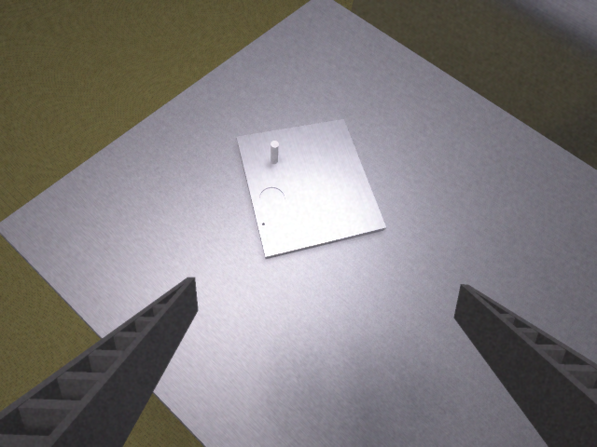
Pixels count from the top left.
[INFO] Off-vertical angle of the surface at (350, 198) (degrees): 90°
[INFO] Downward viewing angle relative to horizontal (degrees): 69°
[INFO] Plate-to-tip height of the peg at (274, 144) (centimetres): 4 centimetres
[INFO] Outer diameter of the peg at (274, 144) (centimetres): 1 centimetre
